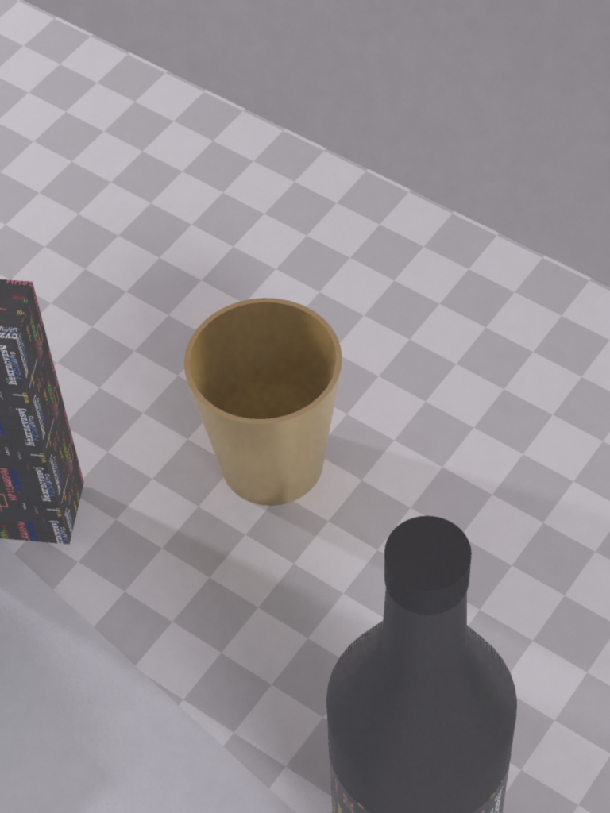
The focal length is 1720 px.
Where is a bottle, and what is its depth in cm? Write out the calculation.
Pixel: (421, 691)
Opposite edges: (336, 664), (505, 664)
Apparent span = 505 - 336 = 169 px
Physical span: about 6.7 cm
Distance = focal length * physical span / apparent span = 1720 * 6.7 / 169 = 68.2 cm
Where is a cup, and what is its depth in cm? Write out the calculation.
Pixel: (265, 382)
Opposite edges: (240, 301), (311, 488)
Apparent span = sqrt((311 - 240)^2 + (488 - 301)^2) = 200 px
Physical span: about 11.6 cm
Distance = focal length * physical span / apparent span = 1720 * 11.6 / 200 = 99.8 cm
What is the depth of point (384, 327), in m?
1.035
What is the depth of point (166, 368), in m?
1.023
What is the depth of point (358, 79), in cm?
233.4
